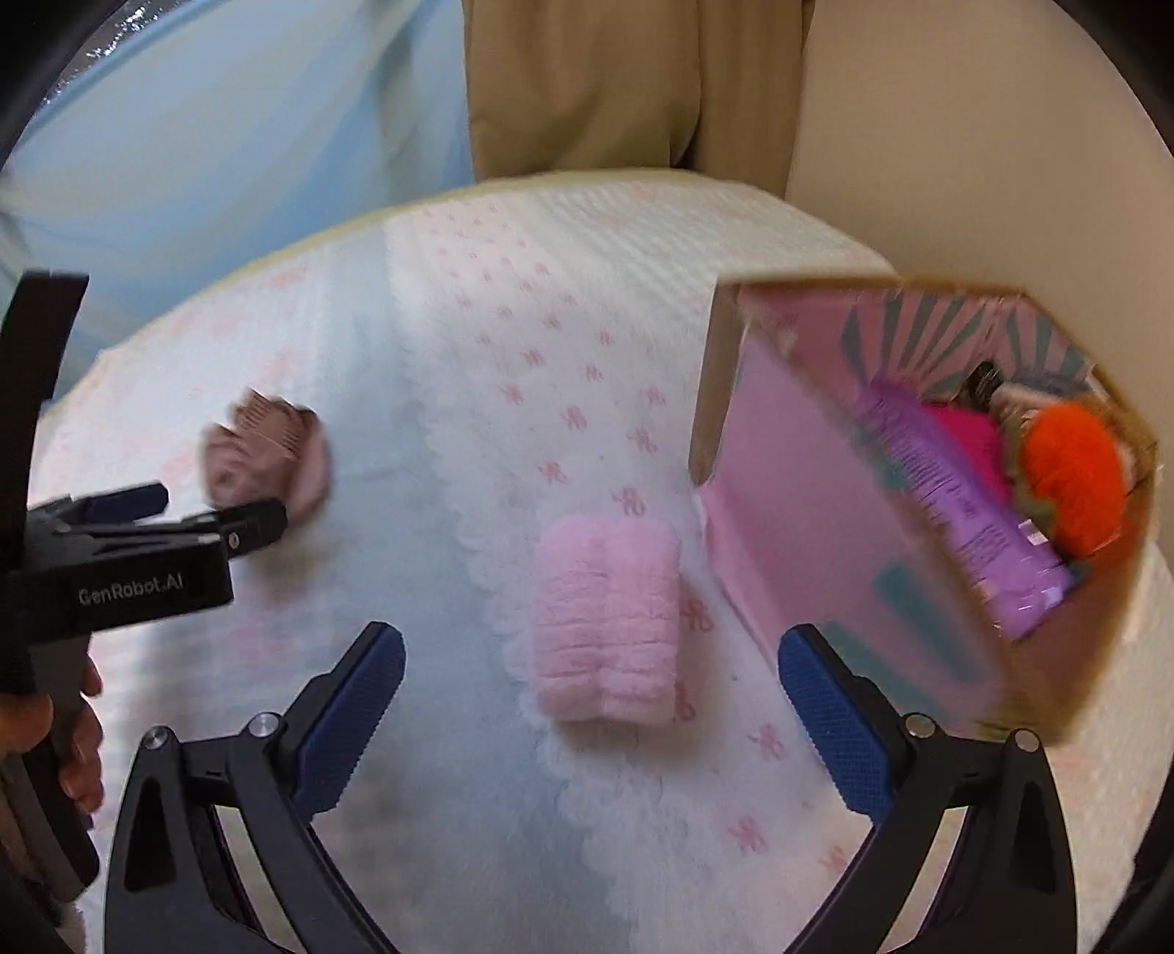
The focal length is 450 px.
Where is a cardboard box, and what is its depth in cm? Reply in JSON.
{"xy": [723, 381], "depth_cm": 15.0}
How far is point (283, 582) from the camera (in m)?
0.18
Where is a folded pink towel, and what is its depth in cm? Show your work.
Position in the image: (605, 616)
Edges: (534, 616), (682, 623)
Apparent span = sqrt((682 - 534)^2 + (623 - 616)^2) = 148 px
Real span: about 5.0 cm
Depth = focal length * real span / apparent span = 450 * 5.0 / 148 = 15.2 cm
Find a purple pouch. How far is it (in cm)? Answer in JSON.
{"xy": [961, 506], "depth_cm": 15.0}
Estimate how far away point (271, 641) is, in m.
0.16
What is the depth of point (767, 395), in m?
0.12
